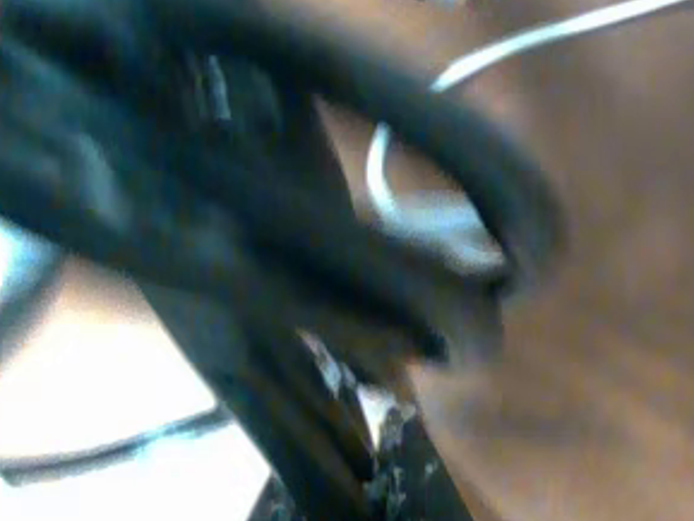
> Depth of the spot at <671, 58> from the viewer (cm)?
19.2 cm
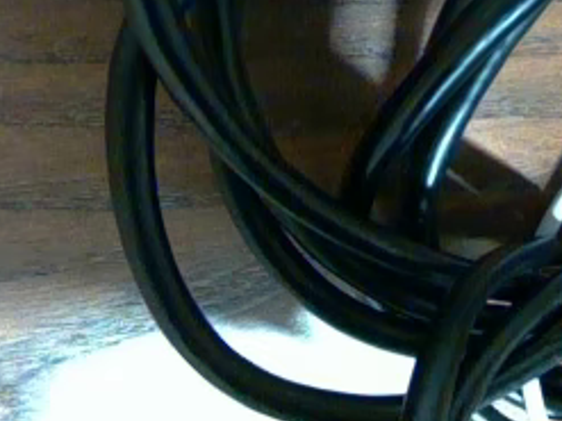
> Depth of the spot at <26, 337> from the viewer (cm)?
10.3 cm
